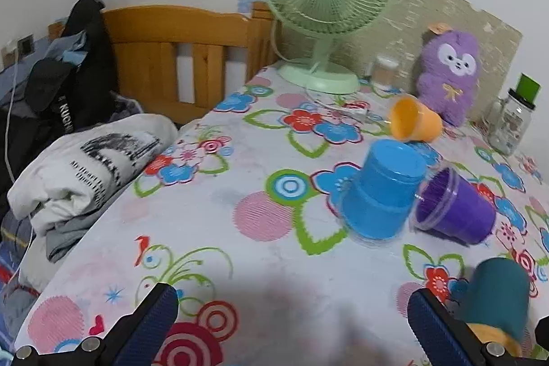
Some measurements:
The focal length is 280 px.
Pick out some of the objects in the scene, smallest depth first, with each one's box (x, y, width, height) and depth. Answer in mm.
- blue plastic cup: [339, 139, 87, 101], 228 mm
- purple plastic cup: [414, 167, 82, 78], 232 mm
- white folded shirt: [8, 114, 169, 121], 337 mm
- orange plastic cup: [389, 96, 54, 46], 389 mm
- glass jar: [487, 90, 48, 65], 423 mm
- purple plush toy: [417, 30, 62, 96], 470 mm
- glass jar: [371, 54, 28, 38], 539 mm
- wooden headboard: [103, 2, 173, 122], 617 mm

